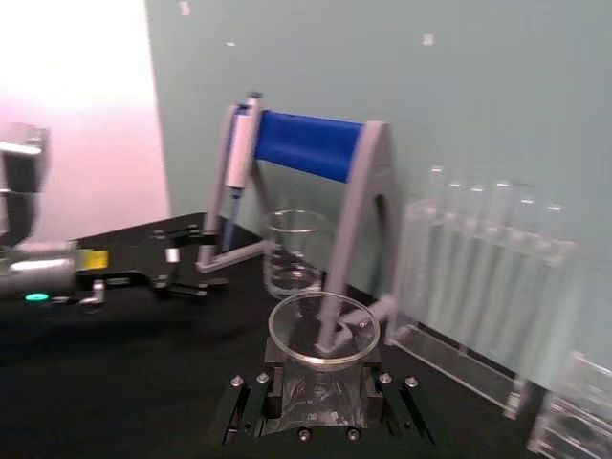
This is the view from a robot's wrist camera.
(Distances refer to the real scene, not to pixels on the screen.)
Going straight from the point at (158, 274) to the point at (42, 204) covers 29.1 inches.
Of the point at (207, 389) and the point at (23, 212), nearest the camera position is the point at (23, 212).
The point at (18, 56) appears at a camera distance of 31.7 inches.
The camera is separated from the point at (503, 177) by 15.5 inches.
